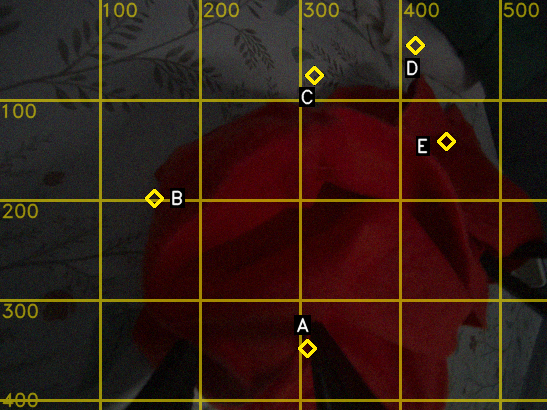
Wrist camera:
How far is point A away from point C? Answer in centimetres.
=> 17.3
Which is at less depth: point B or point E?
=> point B
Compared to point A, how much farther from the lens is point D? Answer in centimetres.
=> 13.9
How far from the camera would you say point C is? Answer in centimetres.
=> 18.2
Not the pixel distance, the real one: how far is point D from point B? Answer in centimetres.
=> 26.4
